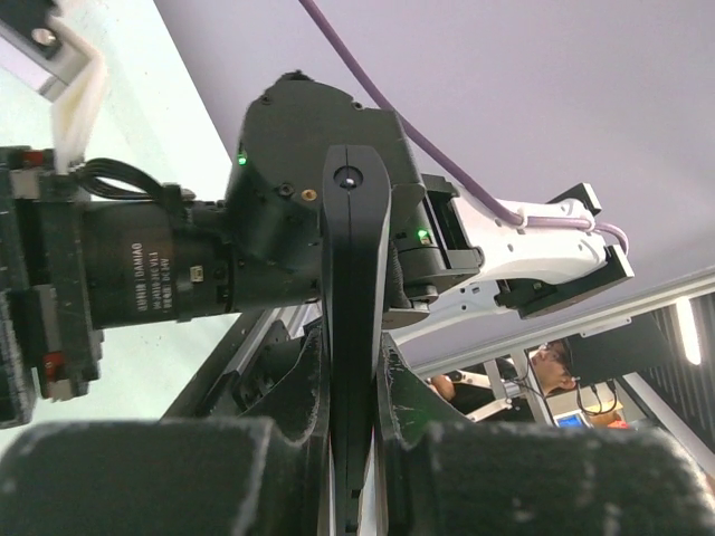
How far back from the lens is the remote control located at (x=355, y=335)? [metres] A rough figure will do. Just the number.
0.09
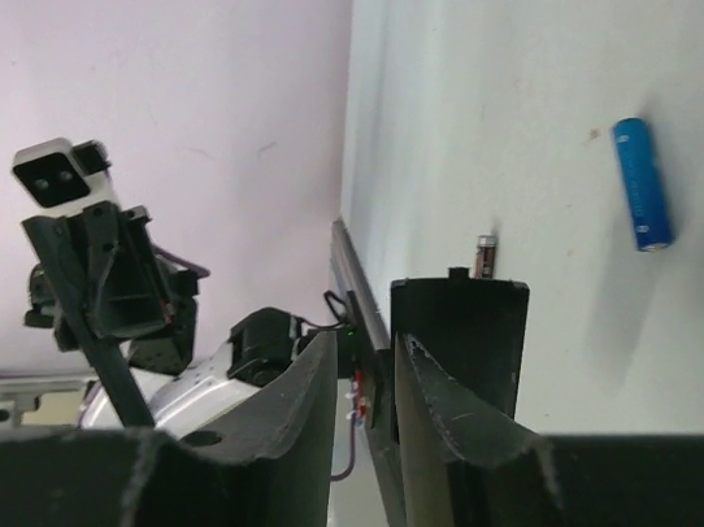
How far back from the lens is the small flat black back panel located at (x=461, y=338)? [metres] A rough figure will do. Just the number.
0.15
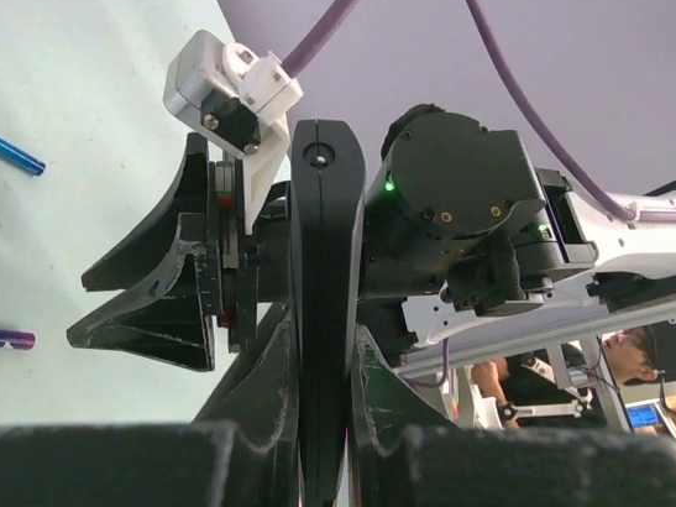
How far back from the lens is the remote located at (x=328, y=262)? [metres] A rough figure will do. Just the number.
0.08
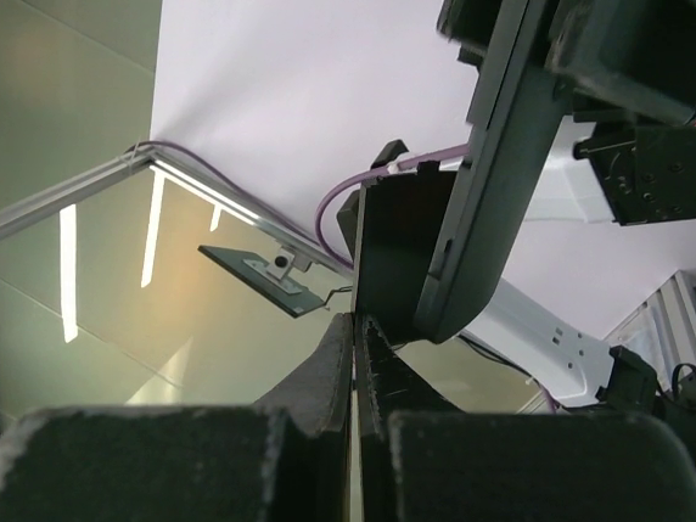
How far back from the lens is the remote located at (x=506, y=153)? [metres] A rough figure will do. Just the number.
0.09
